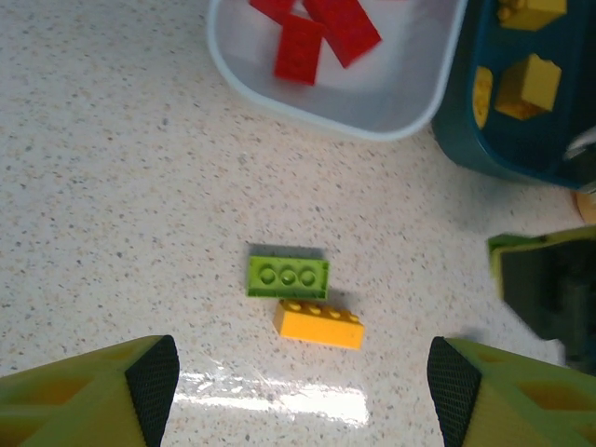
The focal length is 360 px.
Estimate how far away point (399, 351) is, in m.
0.315
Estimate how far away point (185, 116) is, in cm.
27.6
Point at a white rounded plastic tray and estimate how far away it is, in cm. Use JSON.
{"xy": [390, 106], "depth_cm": 30.5}
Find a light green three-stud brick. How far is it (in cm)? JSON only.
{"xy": [289, 276], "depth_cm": 28.5}
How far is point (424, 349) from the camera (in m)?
0.320
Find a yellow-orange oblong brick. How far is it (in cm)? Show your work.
Pixel: (319, 323)
Edge pixels: (274, 316), (364, 331)
Size in the image = √((364 - 274)² + (331 - 316)²) = 91 px
Actual size ≈ 6.9 cm
Distance = focal length · actual size / size in the image = 360 · 6.9 / 91 = 27.3 cm
